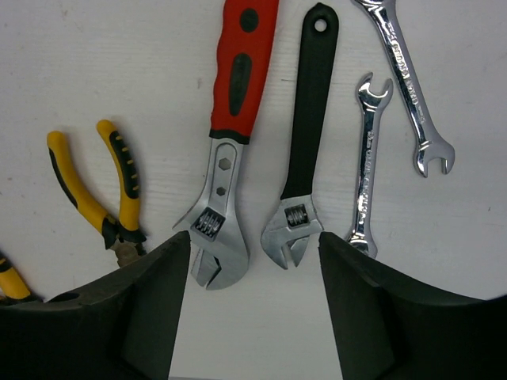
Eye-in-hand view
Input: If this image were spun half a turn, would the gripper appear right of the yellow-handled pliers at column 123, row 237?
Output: no
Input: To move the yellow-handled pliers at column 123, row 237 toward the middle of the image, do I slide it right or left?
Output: right
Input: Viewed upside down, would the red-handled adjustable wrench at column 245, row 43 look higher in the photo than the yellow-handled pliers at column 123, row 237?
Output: no
